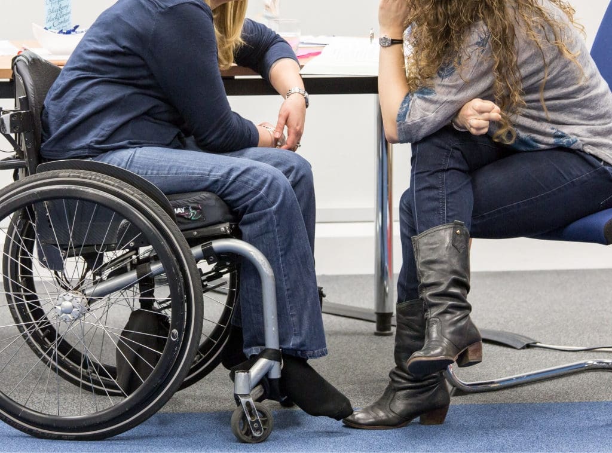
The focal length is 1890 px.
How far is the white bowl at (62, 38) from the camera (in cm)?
469.2
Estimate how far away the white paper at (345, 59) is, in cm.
461.3
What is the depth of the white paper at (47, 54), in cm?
469.7
